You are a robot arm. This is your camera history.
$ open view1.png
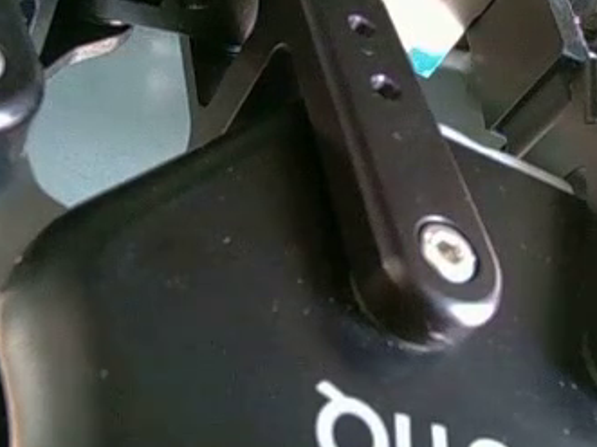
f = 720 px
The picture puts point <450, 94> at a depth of 26.8 centimeters.
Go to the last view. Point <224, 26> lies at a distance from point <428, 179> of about 4.9 centimeters.
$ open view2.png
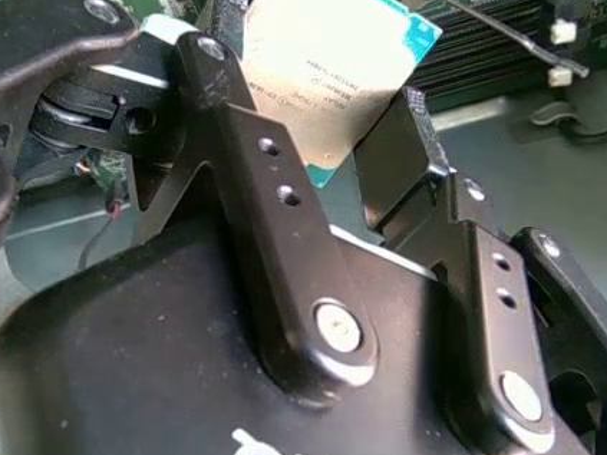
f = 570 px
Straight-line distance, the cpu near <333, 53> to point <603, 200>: 14.3 centimeters.
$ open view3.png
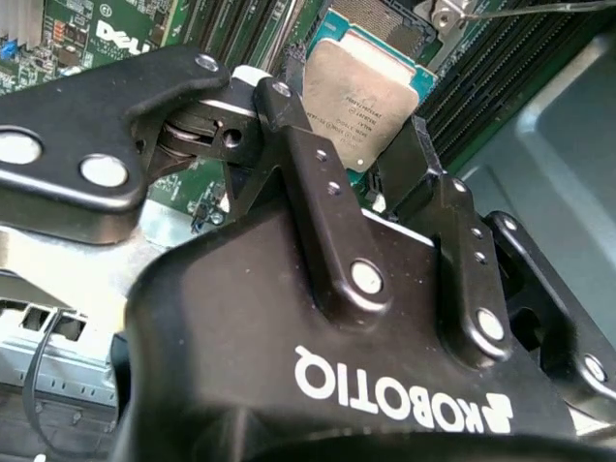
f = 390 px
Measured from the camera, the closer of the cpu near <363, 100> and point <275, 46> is the cpu near <363, 100>.
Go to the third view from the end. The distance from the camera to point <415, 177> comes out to 6.6 centimeters.
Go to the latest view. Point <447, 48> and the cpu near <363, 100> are 8.1 centimeters apart.
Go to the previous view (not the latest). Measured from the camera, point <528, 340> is 8.0 centimeters away.
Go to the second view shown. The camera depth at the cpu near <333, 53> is 13.2 centimeters.
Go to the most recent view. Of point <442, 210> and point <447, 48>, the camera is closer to point <442, 210>.
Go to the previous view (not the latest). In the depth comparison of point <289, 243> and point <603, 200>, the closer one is point <289, 243>.
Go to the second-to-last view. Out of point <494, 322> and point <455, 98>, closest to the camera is point <494, 322>.
